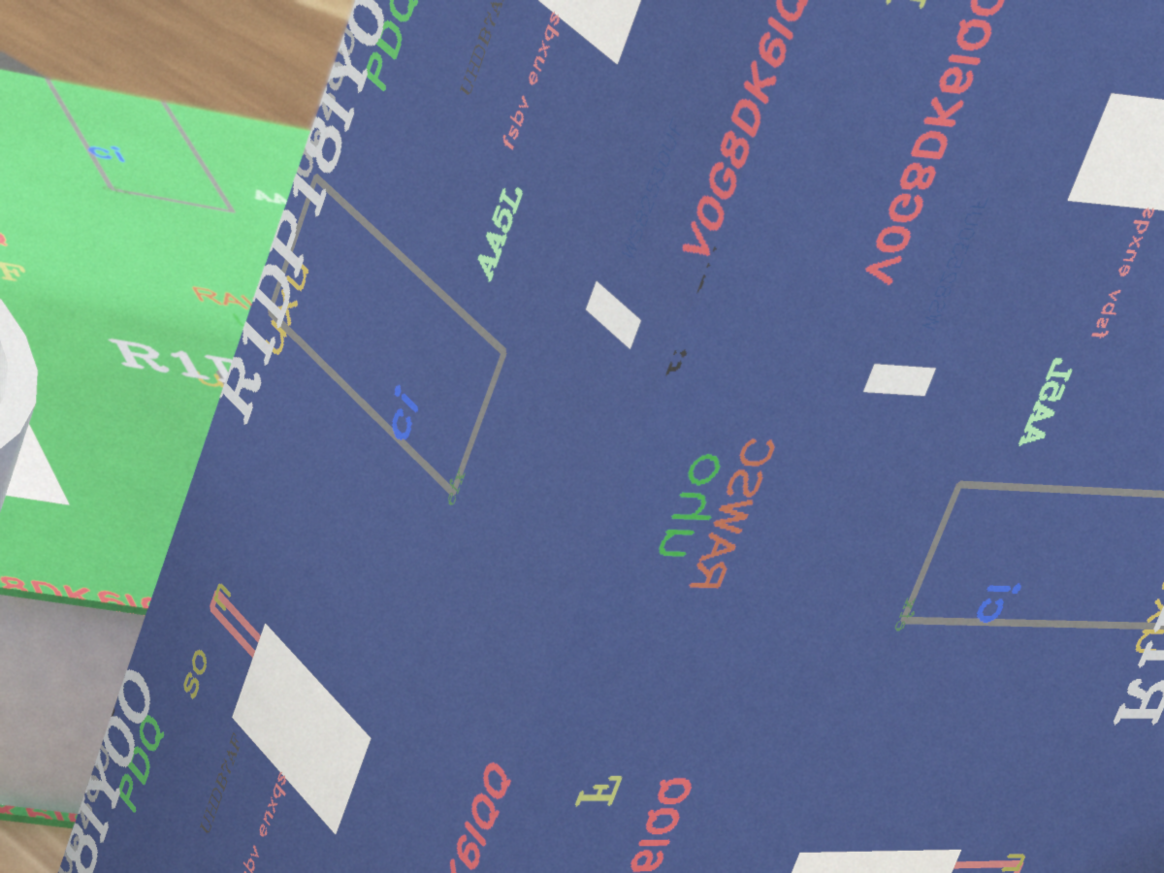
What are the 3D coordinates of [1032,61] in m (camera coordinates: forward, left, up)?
(0.402, -0.040, 0.033)

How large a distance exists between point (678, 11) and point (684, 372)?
0.104 ft

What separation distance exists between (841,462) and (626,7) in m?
0.046

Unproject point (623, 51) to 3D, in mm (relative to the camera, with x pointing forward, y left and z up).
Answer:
(404, -4, 34)

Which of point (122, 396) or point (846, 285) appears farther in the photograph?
point (122, 396)

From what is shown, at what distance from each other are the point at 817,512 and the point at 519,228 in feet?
0.124

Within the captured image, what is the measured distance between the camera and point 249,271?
0.654m

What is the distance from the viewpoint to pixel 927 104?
0.398m

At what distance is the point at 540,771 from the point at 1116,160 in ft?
0.251

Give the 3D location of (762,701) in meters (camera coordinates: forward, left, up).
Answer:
(0.425, -0.017, -0.025)

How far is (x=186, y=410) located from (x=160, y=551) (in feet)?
0.150

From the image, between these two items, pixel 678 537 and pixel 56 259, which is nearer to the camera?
pixel 678 537

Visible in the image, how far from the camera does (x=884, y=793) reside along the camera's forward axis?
44.1 cm

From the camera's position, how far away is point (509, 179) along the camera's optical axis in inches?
16.39

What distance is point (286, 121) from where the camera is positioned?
2.772 m

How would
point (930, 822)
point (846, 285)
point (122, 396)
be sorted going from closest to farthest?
point (846, 285) < point (930, 822) < point (122, 396)

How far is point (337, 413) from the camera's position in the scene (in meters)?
0.436

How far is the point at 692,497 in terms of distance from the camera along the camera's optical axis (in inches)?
16.00

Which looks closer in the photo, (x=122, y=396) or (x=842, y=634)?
(x=842, y=634)

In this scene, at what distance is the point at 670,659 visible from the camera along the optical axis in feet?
1.363

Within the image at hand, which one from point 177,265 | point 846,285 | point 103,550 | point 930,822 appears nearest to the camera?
point 846,285

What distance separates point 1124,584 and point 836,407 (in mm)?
49

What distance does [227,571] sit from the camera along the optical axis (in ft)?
1.478
